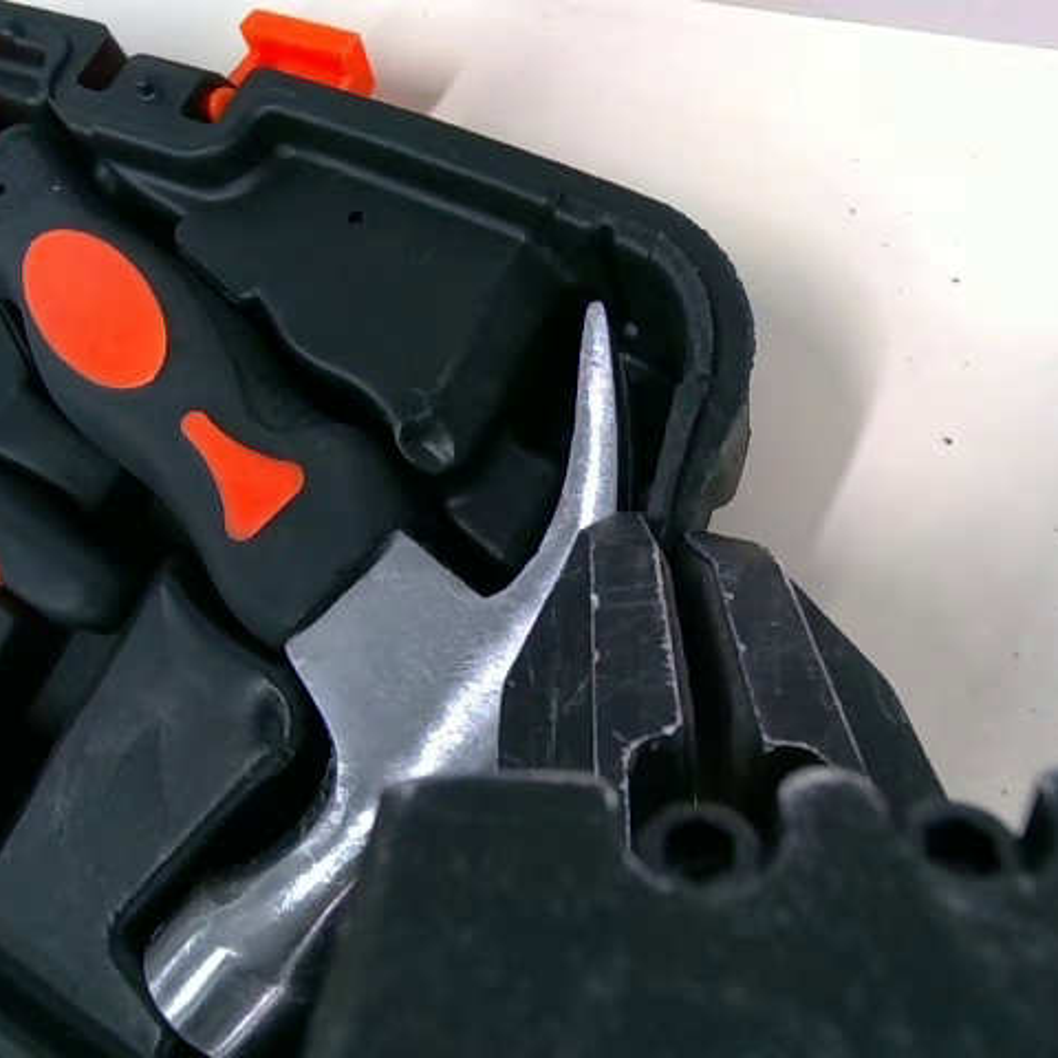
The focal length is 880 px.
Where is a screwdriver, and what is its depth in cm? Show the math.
Location: (287, 497)
Edges: (91, 439), (225, 305)
Apparent size = √((225 − 91)² + (439 − 305)²) = 190 px
Real size ≈ 2.9 cm
Distance from the camera = focal length × real size ÷ apparent size = 880 × 2.9 ÷ 190 = 13.4 cm
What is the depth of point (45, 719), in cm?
13.4
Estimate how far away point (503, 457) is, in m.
0.135
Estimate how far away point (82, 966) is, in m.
0.117
